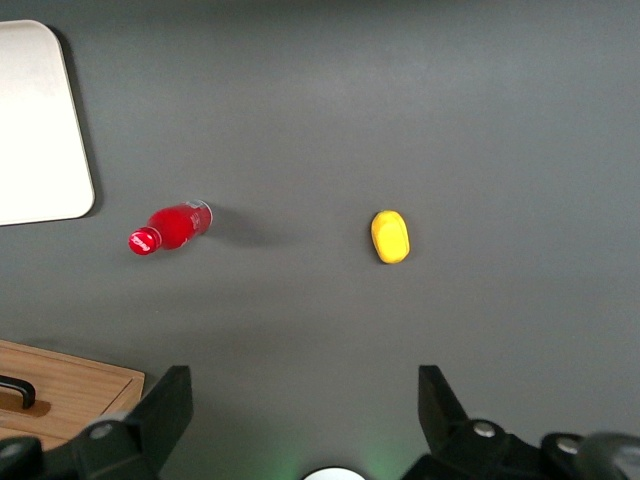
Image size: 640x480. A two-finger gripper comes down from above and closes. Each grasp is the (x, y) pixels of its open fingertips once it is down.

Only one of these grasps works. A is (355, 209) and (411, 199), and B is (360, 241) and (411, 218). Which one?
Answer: B

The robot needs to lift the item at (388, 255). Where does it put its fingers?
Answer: [[364, 237], [410, 231]]

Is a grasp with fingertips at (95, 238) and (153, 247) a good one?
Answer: No

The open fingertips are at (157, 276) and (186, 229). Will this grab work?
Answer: No

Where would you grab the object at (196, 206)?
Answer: [[147, 213], [171, 252]]

